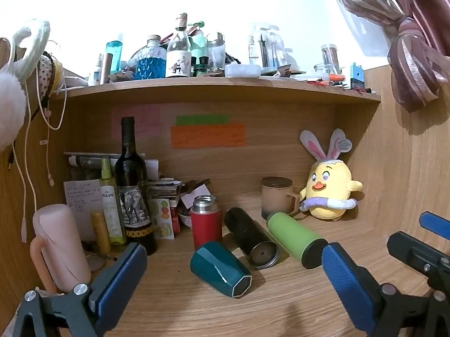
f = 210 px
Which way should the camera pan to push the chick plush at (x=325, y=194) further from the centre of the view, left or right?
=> Left.
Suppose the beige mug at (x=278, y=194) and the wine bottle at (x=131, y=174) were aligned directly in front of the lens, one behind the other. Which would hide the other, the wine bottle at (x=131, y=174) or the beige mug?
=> The wine bottle.
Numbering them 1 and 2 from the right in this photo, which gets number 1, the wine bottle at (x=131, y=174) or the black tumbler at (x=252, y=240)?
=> The black tumbler.
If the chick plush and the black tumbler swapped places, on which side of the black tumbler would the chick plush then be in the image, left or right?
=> Left.
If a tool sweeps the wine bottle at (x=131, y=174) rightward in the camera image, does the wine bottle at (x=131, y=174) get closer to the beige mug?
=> Yes.
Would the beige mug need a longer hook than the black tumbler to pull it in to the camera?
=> Yes.
